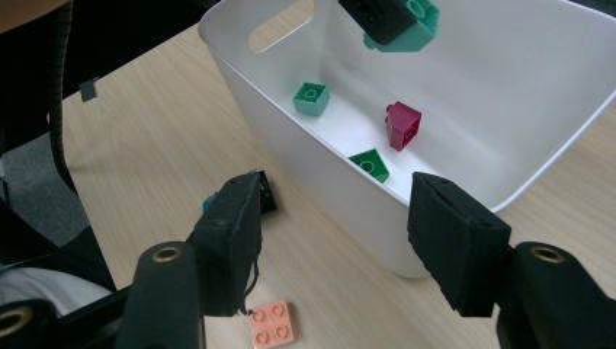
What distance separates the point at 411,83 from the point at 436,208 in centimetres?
29.8

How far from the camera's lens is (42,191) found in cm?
116.0

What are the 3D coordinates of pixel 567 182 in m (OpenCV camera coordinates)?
(0.242, 0.008, 0.292)

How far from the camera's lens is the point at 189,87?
436 mm

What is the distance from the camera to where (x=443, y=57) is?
0.977 feet

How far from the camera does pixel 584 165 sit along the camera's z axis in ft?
0.980

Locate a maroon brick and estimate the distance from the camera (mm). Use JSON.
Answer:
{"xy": [403, 127], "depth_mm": 308}

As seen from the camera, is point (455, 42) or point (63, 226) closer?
point (455, 42)

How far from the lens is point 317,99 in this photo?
1.204 feet

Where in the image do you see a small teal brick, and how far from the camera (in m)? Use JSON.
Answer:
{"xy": [313, 98], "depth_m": 0.364}

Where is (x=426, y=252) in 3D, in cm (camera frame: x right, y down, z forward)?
(3.4, 2.2, 9.0)

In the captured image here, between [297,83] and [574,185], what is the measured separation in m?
0.298

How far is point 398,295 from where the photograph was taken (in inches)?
10.35

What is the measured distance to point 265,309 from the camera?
254 millimetres

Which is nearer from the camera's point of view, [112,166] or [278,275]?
[278,275]

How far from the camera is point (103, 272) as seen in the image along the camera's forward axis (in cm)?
37.2

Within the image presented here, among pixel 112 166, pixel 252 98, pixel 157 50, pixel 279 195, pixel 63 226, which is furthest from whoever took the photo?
pixel 63 226

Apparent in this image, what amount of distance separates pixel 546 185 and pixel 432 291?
152 millimetres
